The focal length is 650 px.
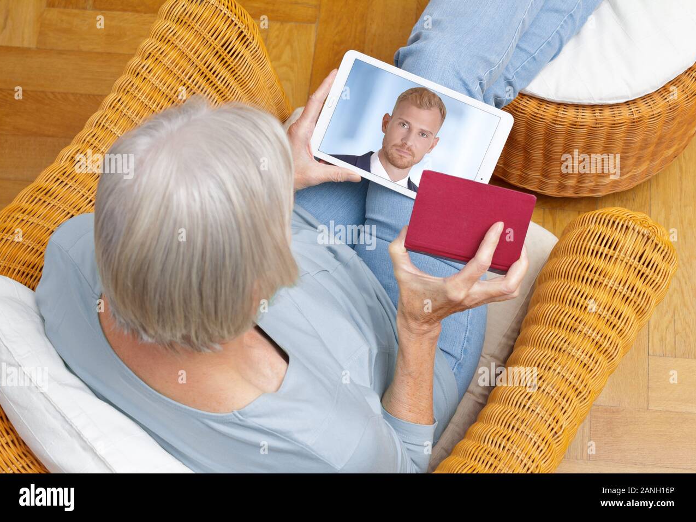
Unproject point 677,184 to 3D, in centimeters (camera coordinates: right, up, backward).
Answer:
(81, 19, -161)

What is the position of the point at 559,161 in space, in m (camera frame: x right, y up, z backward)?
(0.46, 0.22, -1.42)

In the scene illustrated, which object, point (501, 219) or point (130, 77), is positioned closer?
point (501, 219)

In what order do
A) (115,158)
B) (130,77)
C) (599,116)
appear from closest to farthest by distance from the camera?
(115,158) < (130,77) < (599,116)

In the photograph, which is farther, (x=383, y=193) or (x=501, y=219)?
(x=383, y=193)

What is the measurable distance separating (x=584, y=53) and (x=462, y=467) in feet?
2.94

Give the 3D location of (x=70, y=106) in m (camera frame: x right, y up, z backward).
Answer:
(-0.77, 0.43, -1.80)

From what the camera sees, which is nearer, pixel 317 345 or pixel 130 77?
pixel 317 345

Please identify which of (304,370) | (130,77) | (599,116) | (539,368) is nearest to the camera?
(304,370)

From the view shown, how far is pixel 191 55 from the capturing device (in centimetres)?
114

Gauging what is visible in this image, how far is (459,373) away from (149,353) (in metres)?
0.54

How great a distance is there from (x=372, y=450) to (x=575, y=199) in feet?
3.55

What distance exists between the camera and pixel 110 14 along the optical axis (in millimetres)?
1916

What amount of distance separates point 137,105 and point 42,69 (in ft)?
3.12

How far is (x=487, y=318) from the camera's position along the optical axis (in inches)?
45.5

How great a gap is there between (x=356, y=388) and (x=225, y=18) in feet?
2.35

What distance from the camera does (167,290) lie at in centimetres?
58

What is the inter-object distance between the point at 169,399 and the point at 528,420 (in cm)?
47

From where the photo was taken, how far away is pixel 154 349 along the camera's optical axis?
699 mm

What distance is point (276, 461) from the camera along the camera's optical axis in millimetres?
740

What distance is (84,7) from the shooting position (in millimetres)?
1937

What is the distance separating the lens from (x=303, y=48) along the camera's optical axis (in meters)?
1.85

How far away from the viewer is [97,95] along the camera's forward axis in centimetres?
182
